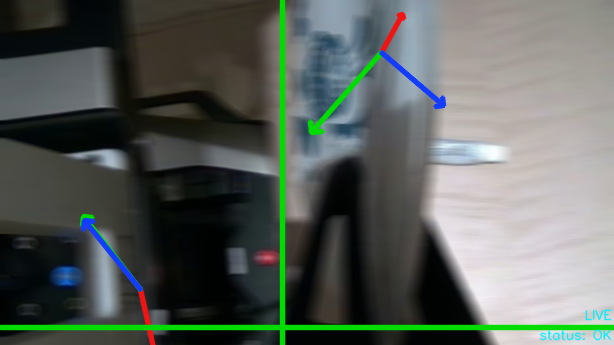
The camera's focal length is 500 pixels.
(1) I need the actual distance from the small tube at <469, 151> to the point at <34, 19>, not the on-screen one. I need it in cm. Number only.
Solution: 38.7
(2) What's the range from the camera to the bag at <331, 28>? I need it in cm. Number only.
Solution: 12.8
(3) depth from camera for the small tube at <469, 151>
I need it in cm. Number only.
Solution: 27.1
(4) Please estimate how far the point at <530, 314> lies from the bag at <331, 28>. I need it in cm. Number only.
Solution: 21.2
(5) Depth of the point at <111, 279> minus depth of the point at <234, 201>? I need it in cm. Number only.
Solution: -50.5
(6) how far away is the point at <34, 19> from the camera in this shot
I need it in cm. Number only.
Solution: 44.4
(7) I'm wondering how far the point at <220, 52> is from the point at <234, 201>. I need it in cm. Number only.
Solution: 44.1
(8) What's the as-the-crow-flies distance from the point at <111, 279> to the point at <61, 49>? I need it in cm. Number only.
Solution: 19.9
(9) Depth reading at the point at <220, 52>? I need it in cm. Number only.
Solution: 115.5
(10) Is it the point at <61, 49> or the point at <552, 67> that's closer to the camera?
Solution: point at <552, 67>
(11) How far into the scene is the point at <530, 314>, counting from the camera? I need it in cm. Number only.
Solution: 26.4
